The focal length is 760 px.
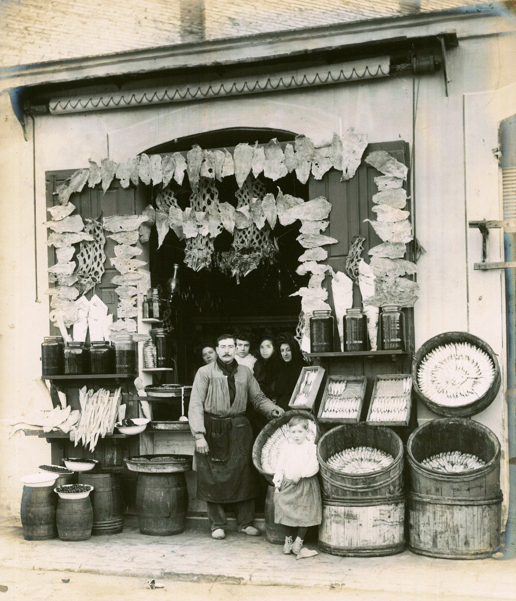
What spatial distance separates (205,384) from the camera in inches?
297

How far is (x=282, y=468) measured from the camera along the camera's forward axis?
6730 mm

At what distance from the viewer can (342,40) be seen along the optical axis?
763 cm

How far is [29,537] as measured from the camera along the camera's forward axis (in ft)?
24.4

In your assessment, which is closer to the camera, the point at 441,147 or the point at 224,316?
the point at 441,147

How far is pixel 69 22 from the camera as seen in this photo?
29.5ft

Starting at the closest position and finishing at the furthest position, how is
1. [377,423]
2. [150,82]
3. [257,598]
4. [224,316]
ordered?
[257,598] → [377,423] → [150,82] → [224,316]

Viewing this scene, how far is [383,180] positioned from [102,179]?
307cm

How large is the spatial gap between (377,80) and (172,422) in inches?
161

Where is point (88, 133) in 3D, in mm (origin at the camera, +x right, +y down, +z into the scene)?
(-1902, -1870, 8531)

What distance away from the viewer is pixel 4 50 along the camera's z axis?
9.15 meters

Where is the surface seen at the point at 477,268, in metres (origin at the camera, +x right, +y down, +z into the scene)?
(2.07, -0.30, 7.17)

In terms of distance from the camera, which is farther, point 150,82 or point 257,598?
point 150,82

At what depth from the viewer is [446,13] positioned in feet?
24.1

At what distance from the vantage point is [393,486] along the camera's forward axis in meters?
6.46

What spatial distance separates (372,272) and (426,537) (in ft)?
8.36

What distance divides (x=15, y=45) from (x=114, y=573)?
6273 mm

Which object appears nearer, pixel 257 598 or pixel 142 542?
pixel 257 598

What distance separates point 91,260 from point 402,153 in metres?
3.53

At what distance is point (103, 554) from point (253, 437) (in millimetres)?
1920

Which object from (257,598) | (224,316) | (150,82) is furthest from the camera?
(224,316)

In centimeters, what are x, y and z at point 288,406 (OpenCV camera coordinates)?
(32, 111, 795)

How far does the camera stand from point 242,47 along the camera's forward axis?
791 centimetres
